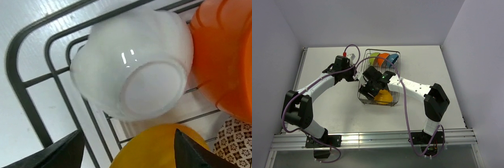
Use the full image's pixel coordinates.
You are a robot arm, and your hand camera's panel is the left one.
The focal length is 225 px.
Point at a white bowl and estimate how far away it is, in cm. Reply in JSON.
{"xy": [131, 64], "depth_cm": 14.1}
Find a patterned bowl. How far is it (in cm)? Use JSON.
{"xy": [236, 140], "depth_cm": 20.1}
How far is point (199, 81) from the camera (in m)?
0.186
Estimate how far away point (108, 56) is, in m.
0.143
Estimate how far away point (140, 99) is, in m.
0.158
